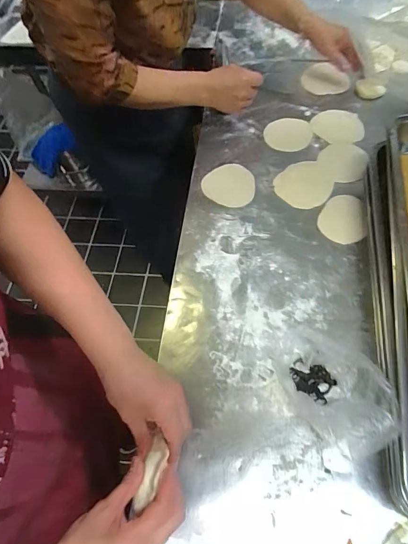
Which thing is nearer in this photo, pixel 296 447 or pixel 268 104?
pixel 296 447

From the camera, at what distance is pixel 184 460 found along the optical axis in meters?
0.475

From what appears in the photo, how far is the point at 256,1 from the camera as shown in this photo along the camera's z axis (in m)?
0.782

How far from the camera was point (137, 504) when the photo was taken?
362 millimetres

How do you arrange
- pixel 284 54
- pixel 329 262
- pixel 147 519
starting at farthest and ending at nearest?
pixel 284 54 → pixel 329 262 → pixel 147 519

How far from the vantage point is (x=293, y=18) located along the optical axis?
0.764 m

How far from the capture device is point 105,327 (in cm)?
40.7

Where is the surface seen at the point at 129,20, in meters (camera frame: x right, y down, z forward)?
(-0.108, -0.398, 0.630)

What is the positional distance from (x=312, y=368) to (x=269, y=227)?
0.274 metres

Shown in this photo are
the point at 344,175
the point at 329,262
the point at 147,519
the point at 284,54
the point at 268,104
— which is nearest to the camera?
the point at 147,519

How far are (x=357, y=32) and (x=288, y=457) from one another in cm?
86.3

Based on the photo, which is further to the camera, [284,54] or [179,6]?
[284,54]

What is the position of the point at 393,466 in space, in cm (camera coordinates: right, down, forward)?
(22.8, 23.3, 37.0)

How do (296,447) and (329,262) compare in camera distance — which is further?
(329,262)

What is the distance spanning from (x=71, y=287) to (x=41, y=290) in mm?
28

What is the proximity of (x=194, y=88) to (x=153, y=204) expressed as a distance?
829 mm

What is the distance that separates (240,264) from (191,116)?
1.574 feet

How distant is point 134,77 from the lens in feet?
2.152

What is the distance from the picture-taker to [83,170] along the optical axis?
1.494 meters

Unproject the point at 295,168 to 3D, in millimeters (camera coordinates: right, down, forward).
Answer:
(196, -204, 716)

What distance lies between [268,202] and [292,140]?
17.1 centimetres

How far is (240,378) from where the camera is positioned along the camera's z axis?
521mm

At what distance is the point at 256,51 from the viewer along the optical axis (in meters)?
0.924
